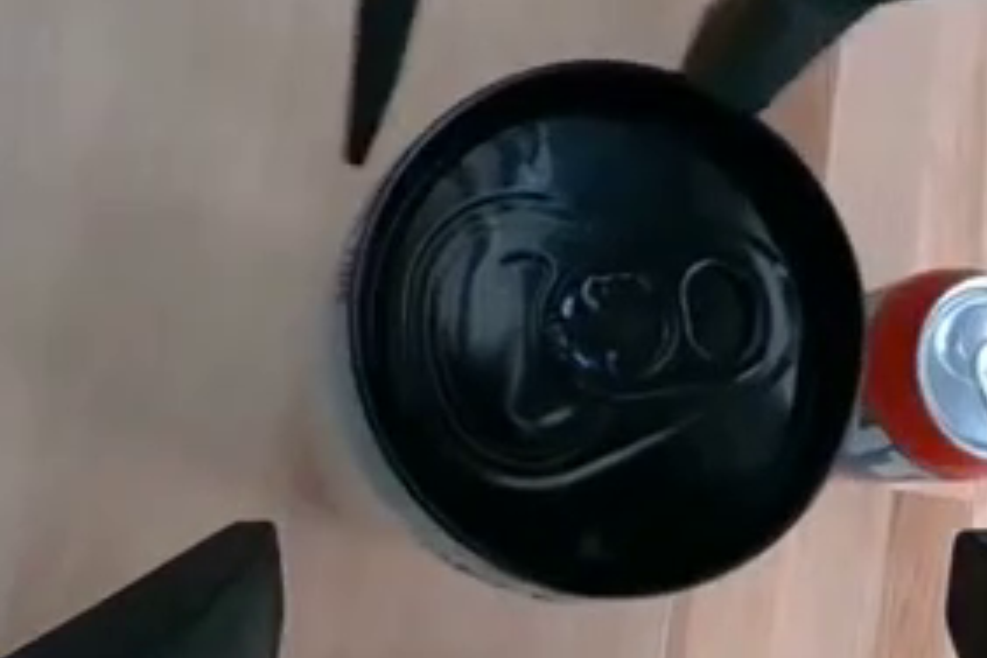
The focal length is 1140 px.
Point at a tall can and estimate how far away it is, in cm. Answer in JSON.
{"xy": [974, 362], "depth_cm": 33.0}
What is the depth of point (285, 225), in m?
0.261
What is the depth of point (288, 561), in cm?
25.4
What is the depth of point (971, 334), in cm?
33.1
